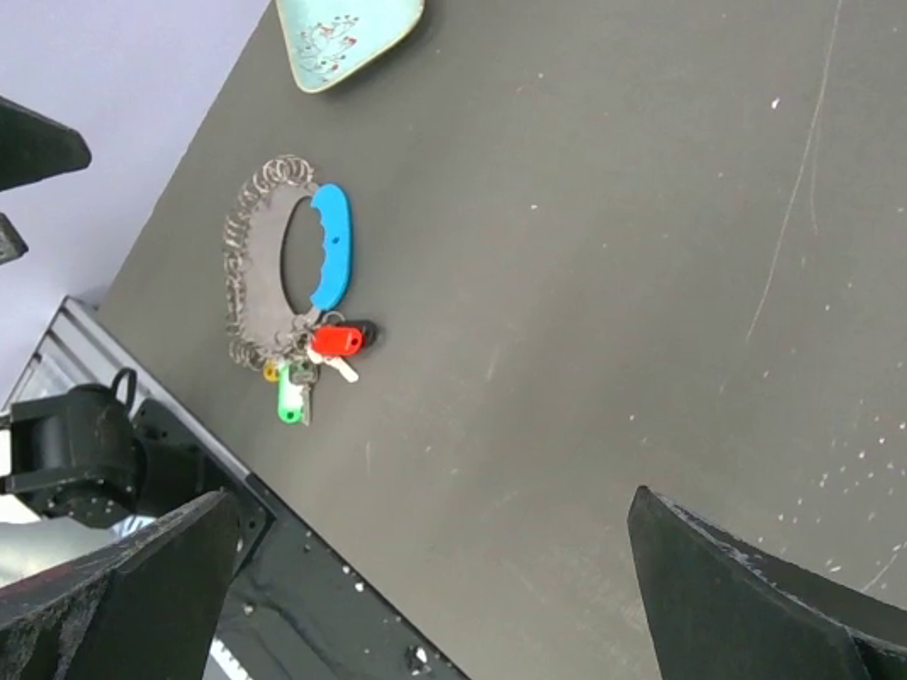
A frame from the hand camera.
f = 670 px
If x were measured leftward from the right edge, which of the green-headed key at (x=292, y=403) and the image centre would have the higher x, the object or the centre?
the object
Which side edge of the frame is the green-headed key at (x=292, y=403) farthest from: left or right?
right
